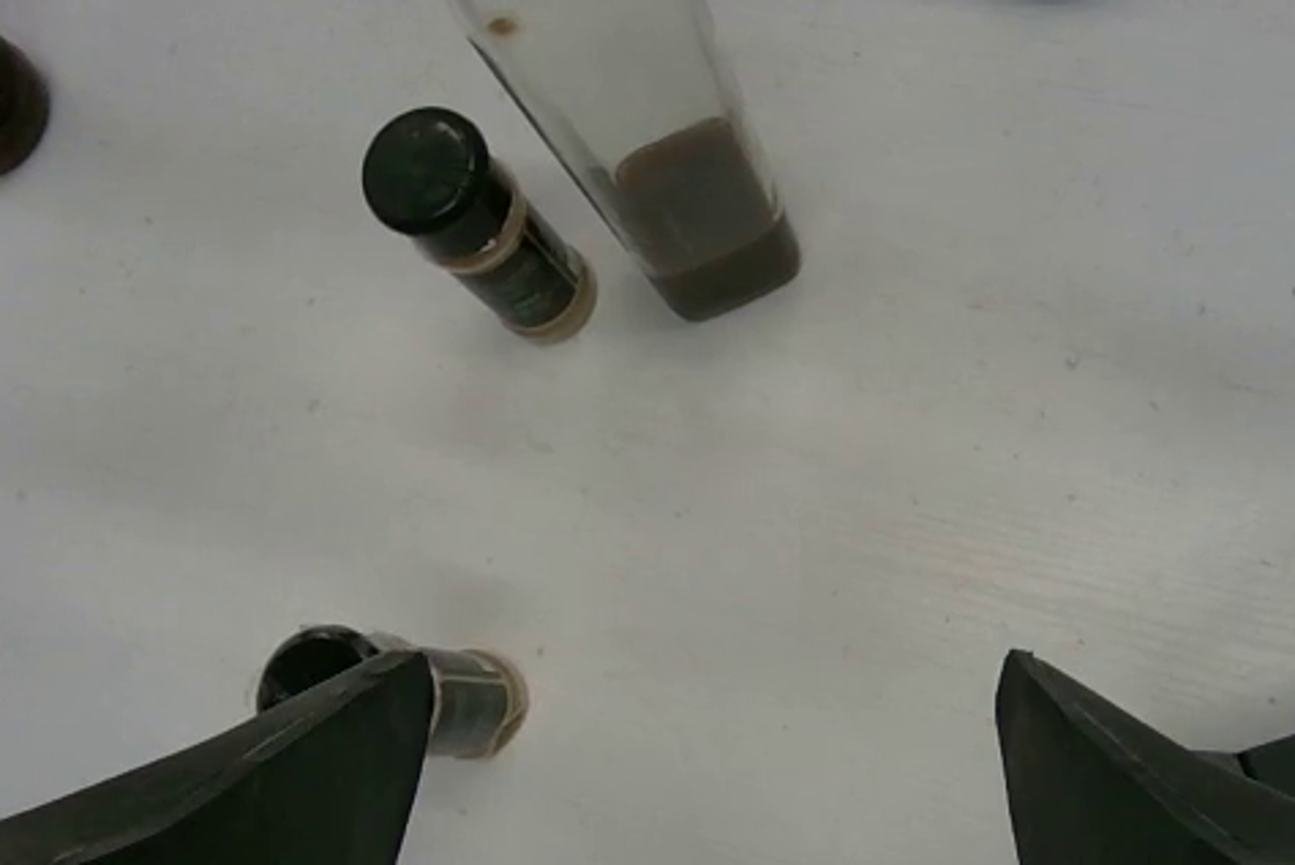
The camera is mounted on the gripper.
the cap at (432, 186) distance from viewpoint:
0.317 metres
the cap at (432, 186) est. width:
0.038 metres
